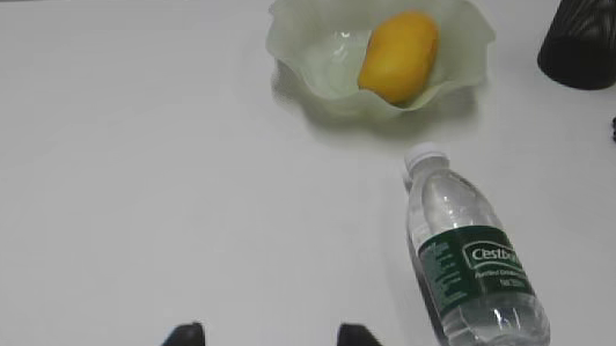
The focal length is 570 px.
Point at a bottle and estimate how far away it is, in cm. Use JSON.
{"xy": [489, 308], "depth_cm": 33.9}
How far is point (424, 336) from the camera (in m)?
0.379
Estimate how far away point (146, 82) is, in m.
0.564
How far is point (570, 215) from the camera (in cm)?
44.6
